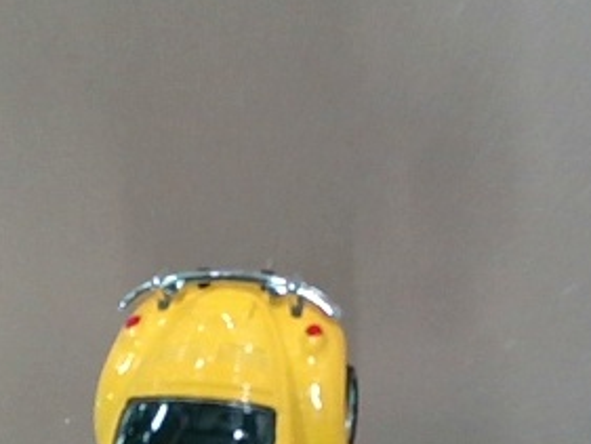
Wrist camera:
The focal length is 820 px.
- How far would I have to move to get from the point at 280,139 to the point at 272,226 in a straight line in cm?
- approximately 2.1 centimeters
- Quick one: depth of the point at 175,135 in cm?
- approximately 20.4 centimeters
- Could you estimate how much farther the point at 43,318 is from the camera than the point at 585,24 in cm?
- approximately 3.6 centimeters
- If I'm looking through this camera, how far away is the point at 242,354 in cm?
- approximately 13.0 centimeters
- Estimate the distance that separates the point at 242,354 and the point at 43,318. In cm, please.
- approximately 10.4 centimeters
